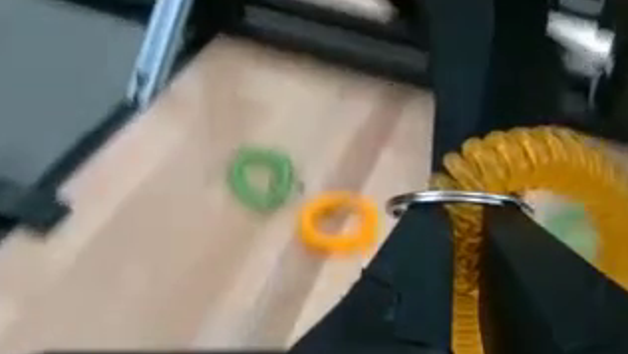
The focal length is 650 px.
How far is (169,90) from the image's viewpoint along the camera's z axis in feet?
1.73

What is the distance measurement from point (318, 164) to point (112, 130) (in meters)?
0.15

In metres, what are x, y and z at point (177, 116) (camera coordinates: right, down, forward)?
(-0.102, -0.047, 0.502)

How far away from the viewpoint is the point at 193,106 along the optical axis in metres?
0.51

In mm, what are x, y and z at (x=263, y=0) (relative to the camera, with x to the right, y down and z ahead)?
(-47, -164, 598)

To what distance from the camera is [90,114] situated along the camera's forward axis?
1.656 feet

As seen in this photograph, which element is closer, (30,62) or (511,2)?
(511,2)

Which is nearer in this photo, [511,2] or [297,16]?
[511,2]

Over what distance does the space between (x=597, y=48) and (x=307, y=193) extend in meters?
0.31

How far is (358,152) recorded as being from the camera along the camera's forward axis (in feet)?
1.57

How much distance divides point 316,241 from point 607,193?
1.034 ft

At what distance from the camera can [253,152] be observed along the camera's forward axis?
47.3 cm

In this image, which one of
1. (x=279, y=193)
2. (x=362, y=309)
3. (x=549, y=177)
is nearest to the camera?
(x=362, y=309)

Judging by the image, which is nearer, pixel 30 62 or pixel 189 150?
pixel 189 150

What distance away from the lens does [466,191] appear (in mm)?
100

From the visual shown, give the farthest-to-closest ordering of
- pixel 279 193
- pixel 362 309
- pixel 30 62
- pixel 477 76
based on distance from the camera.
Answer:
pixel 30 62 → pixel 279 193 → pixel 477 76 → pixel 362 309

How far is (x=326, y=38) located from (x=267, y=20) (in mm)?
59

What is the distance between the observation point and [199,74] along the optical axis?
54.3 centimetres

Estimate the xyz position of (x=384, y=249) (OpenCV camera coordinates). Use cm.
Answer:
(0.9, 0.9, 8.4)

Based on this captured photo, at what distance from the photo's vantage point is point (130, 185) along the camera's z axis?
0.45 m

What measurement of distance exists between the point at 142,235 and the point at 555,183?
0.35 m

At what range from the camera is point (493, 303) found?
0.278 feet

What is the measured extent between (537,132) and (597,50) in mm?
512
